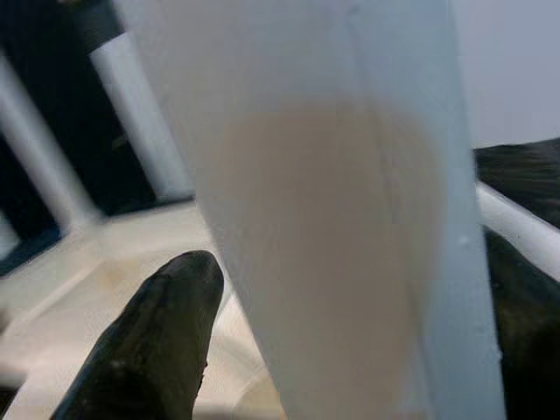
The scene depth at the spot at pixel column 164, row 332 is 6 cm.
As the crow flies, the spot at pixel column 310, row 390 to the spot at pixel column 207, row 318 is 3 cm.
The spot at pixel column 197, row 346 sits 7 cm from the camera.
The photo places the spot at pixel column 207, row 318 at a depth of 8 cm.
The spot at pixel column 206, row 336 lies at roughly 8 cm from the camera.
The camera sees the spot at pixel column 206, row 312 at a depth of 8 cm.
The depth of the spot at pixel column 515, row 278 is 6 cm.
